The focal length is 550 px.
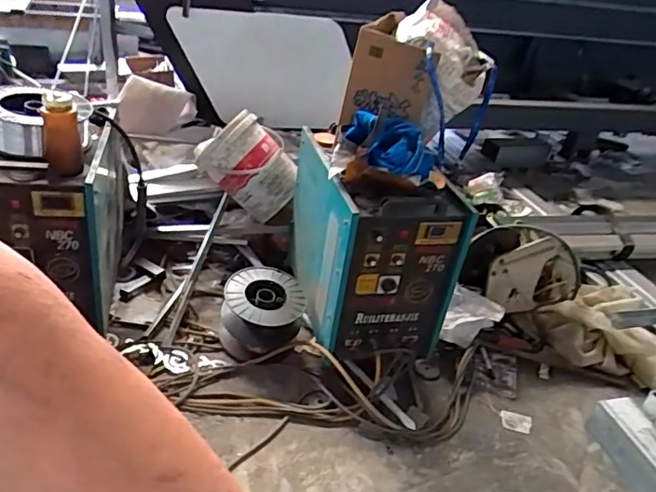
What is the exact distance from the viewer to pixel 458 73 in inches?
56.35

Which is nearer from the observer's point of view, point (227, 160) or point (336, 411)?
point (336, 411)

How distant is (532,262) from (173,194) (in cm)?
134.2

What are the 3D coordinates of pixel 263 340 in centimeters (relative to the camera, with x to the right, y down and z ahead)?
(-19.9, 28.9, 165.8)

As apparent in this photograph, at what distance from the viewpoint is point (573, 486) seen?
1.510 meters

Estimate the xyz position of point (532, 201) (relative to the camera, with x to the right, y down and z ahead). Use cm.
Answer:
(100.0, -21.7, 275.9)

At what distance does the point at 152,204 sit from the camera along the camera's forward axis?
204.6 centimetres

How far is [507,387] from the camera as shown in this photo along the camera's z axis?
179.7cm

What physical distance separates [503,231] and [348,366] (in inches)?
28.80

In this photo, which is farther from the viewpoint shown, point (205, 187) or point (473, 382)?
point (205, 187)

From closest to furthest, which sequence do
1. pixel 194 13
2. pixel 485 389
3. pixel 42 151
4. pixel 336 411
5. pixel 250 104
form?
1. pixel 42 151
2. pixel 336 411
3. pixel 485 389
4. pixel 194 13
5. pixel 250 104

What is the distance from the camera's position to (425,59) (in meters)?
1.360

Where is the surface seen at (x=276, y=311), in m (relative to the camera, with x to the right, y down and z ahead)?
(-0.157, 0.198, 1.636)

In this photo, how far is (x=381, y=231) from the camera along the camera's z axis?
1427mm

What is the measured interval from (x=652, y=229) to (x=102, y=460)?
9.318 ft

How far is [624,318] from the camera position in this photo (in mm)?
1868

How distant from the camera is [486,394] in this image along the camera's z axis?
5.736 feet

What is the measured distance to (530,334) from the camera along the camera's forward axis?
6.427 ft

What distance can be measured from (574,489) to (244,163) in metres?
1.406

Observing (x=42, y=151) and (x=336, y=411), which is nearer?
(x=42, y=151)

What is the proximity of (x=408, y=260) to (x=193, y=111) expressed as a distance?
4.517ft

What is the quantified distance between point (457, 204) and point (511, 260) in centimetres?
49.5

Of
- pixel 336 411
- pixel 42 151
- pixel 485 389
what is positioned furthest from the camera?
pixel 485 389
